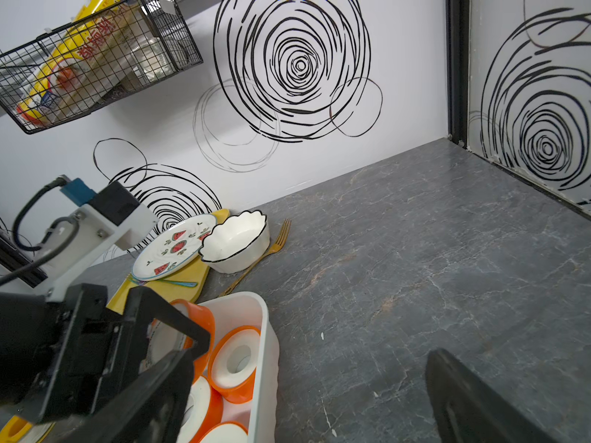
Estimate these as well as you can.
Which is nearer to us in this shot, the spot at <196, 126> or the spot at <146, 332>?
The spot at <146, 332>
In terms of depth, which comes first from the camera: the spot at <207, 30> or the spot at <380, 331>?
The spot at <380, 331>
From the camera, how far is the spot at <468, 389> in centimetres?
6.9 cm
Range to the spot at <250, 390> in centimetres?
26.3 cm
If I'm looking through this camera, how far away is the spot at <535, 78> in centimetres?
35.8 cm
